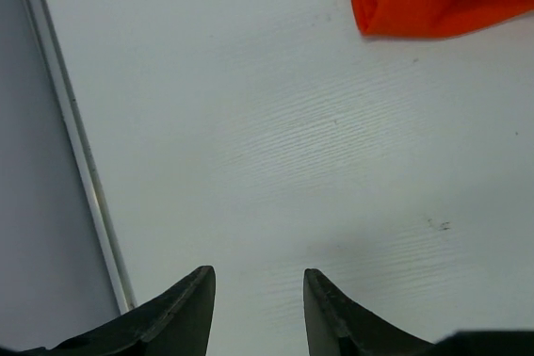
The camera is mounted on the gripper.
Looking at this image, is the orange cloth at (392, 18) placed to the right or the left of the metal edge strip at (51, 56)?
right

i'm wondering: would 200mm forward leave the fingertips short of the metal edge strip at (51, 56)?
yep

